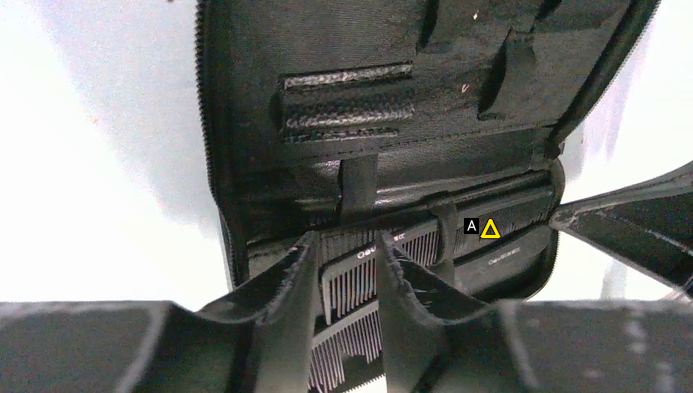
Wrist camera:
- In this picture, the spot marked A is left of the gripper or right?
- right
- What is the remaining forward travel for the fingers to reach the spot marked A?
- 3.9 cm
